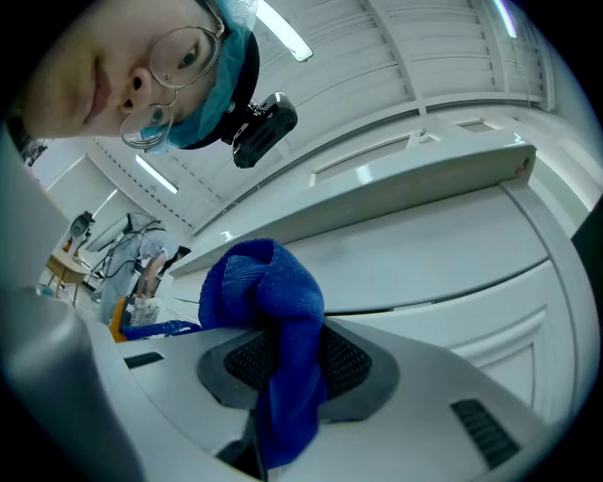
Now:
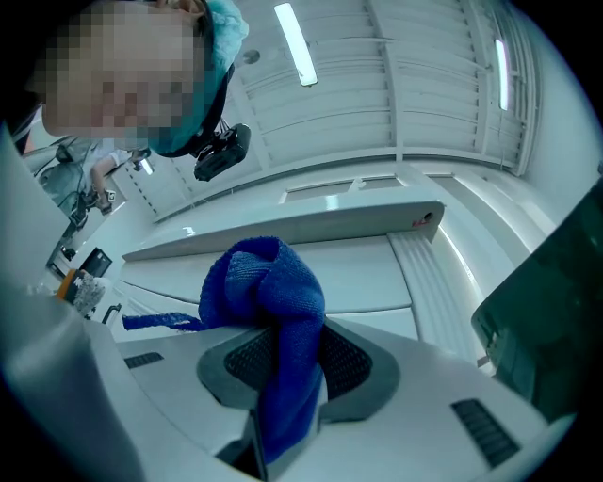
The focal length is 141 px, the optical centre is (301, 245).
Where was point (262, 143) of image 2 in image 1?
hidden
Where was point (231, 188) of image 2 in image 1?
[257, 184]
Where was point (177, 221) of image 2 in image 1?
[213, 229]
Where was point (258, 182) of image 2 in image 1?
[282, 171]
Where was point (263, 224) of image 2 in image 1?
[368, 187]
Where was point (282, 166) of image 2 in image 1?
[302, 148]
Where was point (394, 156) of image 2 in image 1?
[417, 111]
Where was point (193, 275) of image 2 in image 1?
hidden
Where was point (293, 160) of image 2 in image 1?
[312, 140]
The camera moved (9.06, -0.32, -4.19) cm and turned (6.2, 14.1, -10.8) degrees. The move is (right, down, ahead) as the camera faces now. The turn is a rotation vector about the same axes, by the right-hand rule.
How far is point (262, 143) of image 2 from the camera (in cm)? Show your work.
Match in image 1: hidden, so can't triangulate
Estimated depth ~ 178.8 cm
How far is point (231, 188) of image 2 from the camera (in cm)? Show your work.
Match in image 1: (257, 184)
Lens distortion: too large to triangulate
Estimated depth ~ 227.1 cm
